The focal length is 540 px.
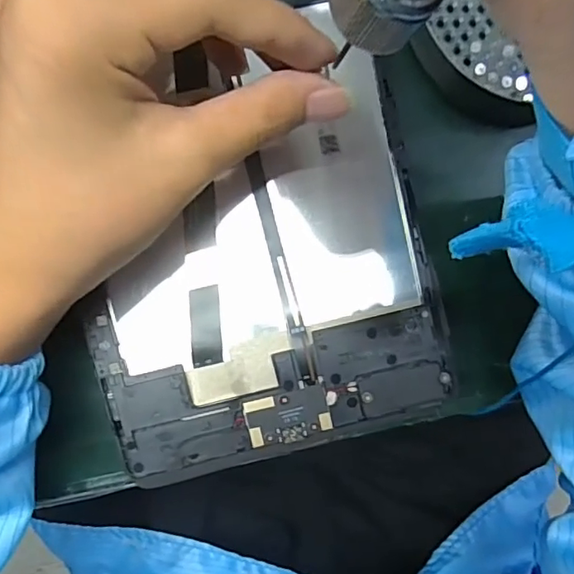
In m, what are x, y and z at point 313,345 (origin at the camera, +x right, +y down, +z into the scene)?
(0.011, 0.028, 0.235)

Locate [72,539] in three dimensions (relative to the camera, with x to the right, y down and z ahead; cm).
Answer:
(-17.7, 20.9, 41.1)

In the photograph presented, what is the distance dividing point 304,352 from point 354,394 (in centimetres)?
2.9

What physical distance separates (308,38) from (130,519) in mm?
344

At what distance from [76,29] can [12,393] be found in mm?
121

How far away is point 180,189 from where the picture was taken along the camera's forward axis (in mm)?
181

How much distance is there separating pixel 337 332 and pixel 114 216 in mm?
108

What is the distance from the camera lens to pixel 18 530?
21.3cm

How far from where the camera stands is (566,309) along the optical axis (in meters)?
0.187

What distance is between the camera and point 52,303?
0.594ft

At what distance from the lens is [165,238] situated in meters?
0.237

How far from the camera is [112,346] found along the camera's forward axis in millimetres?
231

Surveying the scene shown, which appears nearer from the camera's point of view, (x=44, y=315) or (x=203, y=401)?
(x=44, y=315)

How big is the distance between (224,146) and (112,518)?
0.316 meters

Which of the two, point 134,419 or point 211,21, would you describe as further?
point 134,419

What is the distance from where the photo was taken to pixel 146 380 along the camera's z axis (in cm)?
22.9

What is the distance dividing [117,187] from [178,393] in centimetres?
9.7

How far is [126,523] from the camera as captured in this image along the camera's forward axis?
380 mm

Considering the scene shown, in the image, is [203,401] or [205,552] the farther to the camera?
[205,552]

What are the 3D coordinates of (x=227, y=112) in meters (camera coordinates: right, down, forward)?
(-0.019, -0.052, 0.183)

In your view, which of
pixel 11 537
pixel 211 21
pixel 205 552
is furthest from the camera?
pixel 205 552

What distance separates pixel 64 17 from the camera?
0.148 meters

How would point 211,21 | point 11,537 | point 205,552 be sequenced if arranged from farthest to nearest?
point 205,552
point 11,537
point 211,21
